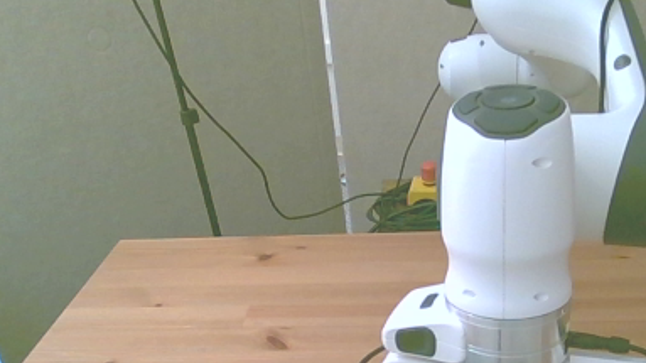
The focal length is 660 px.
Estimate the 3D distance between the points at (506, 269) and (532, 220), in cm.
3.5
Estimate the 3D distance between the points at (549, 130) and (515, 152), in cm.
2.5
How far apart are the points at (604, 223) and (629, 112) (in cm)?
8.4
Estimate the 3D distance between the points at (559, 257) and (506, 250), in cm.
3.9
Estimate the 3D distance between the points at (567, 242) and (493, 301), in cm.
6.0
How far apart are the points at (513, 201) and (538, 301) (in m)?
0.071
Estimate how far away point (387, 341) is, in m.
0.477
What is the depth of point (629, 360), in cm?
45.0
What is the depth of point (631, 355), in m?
0.450
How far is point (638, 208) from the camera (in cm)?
45.7
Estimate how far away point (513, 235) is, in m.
0.396
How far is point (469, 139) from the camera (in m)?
0.388
